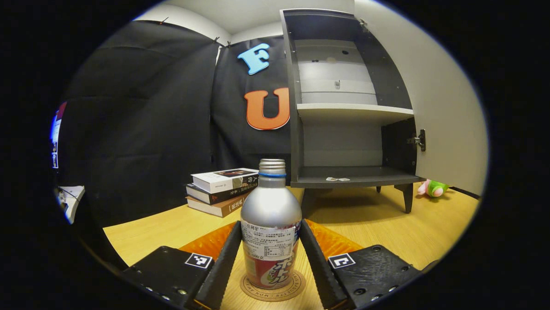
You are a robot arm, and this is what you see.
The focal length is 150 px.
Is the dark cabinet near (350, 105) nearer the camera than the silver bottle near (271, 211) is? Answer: no
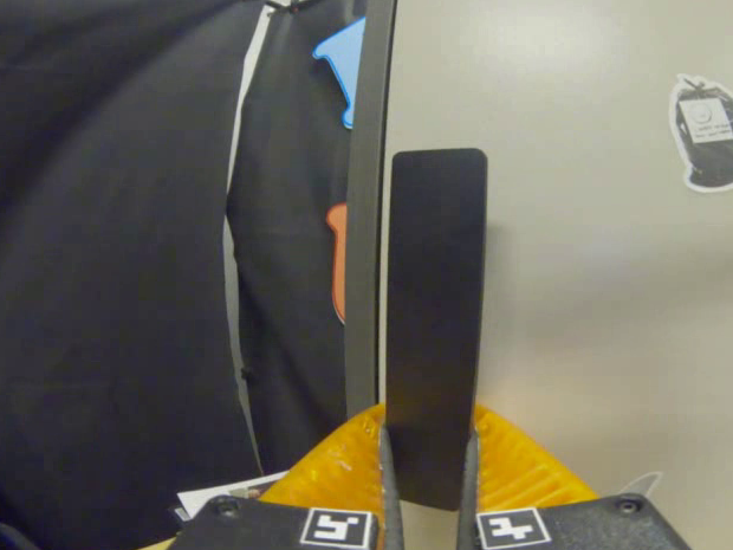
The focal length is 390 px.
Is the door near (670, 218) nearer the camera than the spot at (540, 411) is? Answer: yes
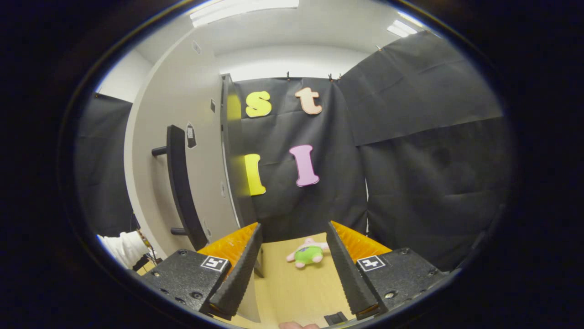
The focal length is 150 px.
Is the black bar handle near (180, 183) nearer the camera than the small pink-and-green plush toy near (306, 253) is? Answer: yes
